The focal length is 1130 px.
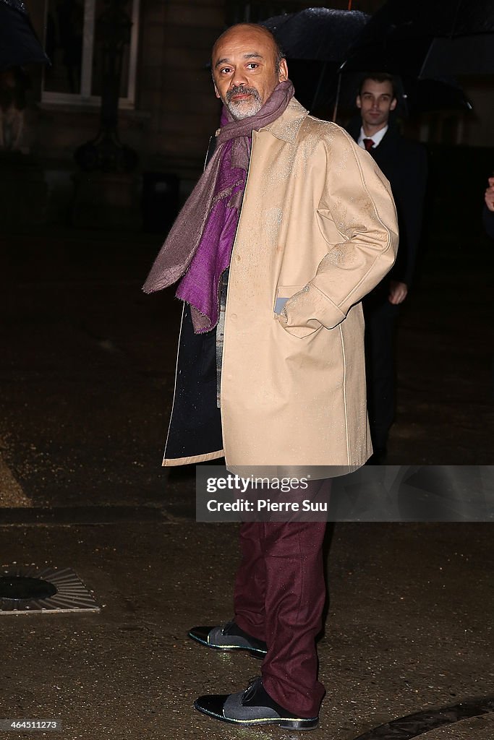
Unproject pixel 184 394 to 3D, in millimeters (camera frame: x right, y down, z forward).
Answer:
(-203, 80, 3639)

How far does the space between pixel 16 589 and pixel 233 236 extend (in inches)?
71.9

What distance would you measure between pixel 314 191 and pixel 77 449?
11.7ft

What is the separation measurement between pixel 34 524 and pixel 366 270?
2606 millimetres

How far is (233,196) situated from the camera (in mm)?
3451

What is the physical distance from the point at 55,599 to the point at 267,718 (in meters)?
1.21

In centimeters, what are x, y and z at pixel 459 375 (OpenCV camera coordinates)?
(172, 4, 912)

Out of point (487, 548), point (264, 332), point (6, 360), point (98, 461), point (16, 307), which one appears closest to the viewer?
point (264, 332)

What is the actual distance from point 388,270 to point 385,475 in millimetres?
2984

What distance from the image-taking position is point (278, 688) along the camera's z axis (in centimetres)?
349

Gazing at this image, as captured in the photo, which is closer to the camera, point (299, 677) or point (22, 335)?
point (299, 677)

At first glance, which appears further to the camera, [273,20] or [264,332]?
[273,20]

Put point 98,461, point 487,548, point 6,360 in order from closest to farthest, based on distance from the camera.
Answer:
1. point 487,548
2. point 98,461
3. point 6,360

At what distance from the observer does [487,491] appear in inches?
240

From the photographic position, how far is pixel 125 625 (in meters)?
4.21

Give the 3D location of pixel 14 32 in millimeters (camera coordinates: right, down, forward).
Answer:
(-1139, -1658, 5535)

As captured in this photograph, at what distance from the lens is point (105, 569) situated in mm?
4758

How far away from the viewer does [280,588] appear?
345cm

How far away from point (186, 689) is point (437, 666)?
91 centimetres

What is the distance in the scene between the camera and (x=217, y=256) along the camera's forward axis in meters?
3.49

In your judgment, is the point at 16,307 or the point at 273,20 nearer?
the point at 273,20

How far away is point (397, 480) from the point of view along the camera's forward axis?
612 centimetres

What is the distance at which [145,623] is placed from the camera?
4.23 m
